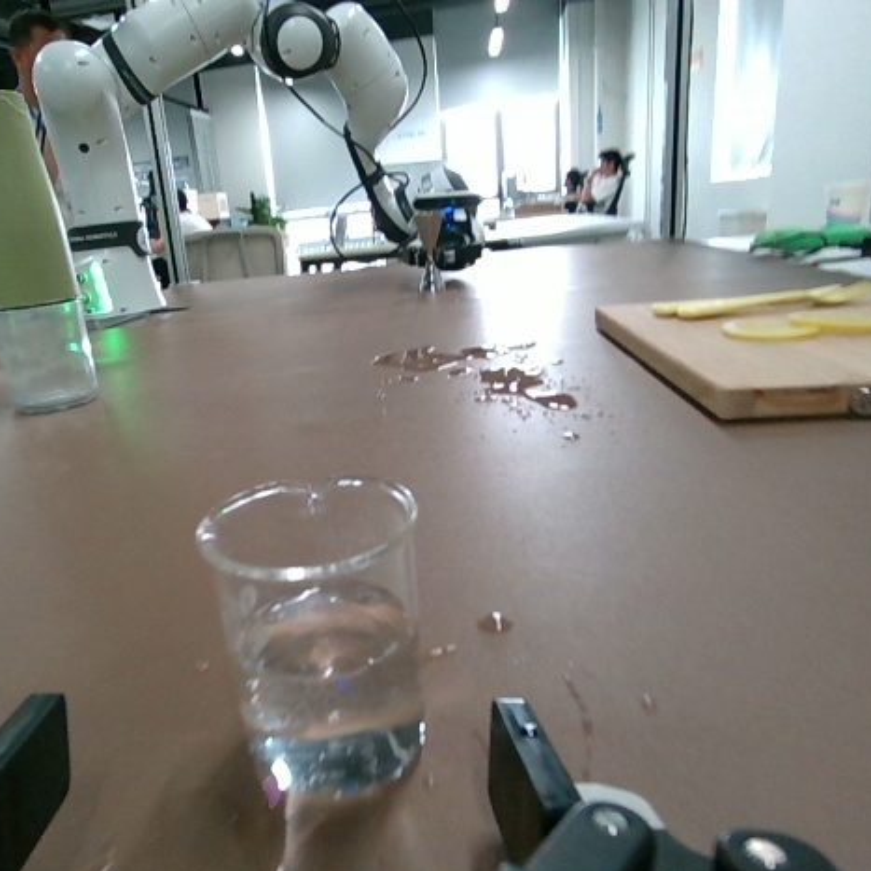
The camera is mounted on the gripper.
What's the camera's distance to the cup at 288,551, in cm? Use a full sentence.
Answer: Judging by eye, the cup at 288,551 is 19.1 cm from the camera.
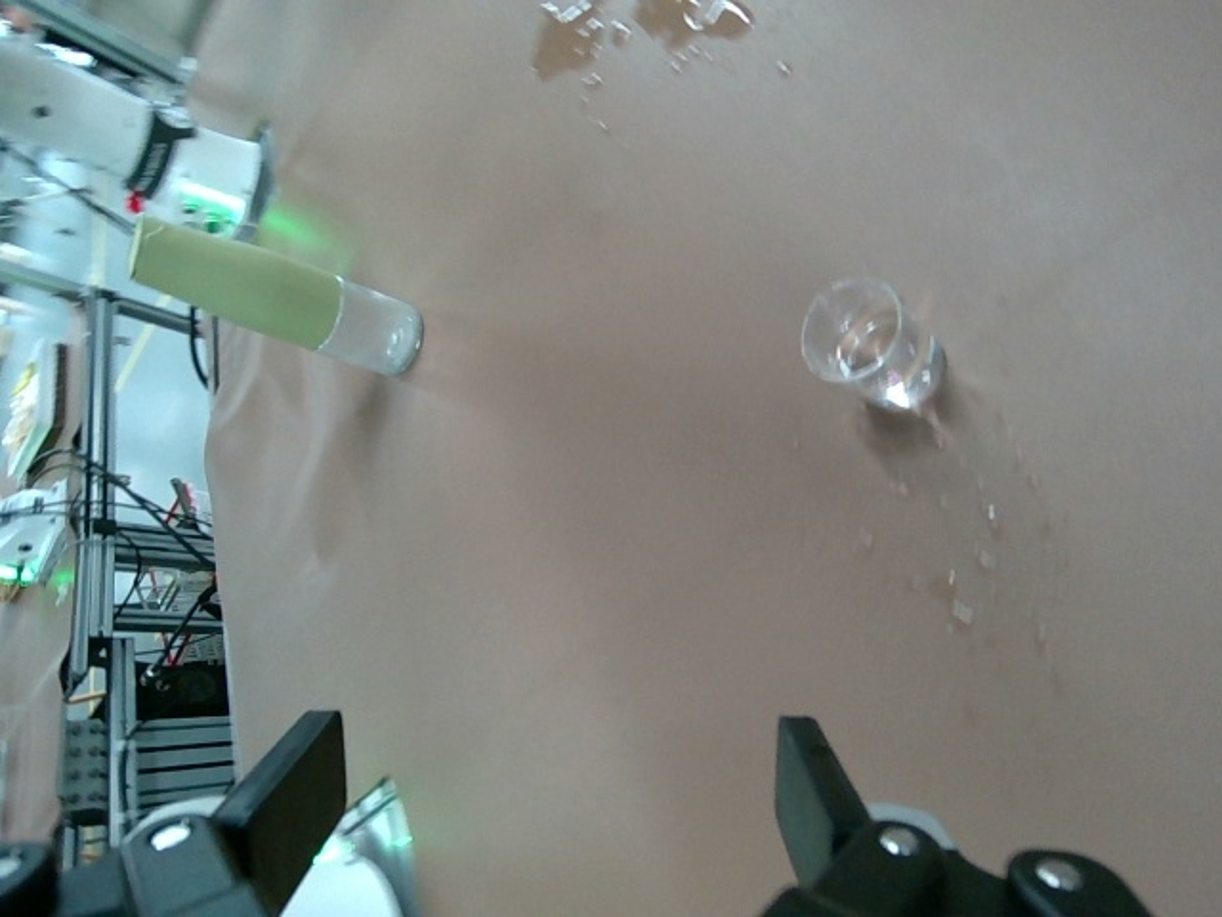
What's the camera's distance to the cup at 863,344, in cm? Use a full sentence.
Answer: Judging by eye, the cup at 863,344 is 39.0 cm from the camera.
